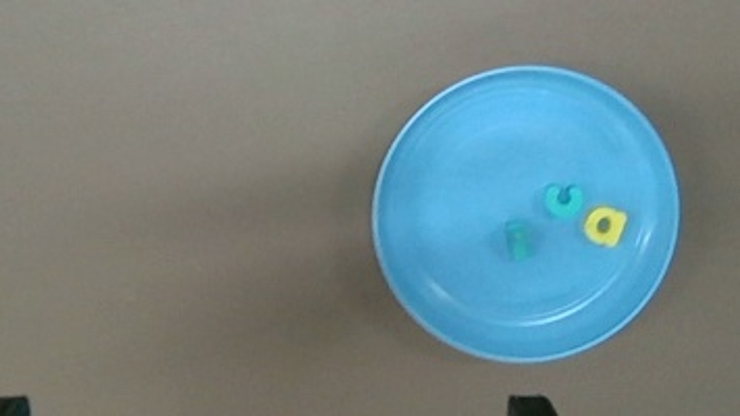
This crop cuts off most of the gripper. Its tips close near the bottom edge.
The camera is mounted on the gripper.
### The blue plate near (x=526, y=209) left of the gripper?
No

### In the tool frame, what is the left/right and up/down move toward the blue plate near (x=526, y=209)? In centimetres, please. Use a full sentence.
To line the gripper up with the blue plate near (x=526, y=209) in its own frame, it should move 15 centimeters right and 4 centimeters down.

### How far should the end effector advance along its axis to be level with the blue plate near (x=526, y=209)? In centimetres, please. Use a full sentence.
Ignoring sideways offset, the blue plate near (x=526, y=209) is ahead of the fingertips along the tool axis by 38 centimeters.

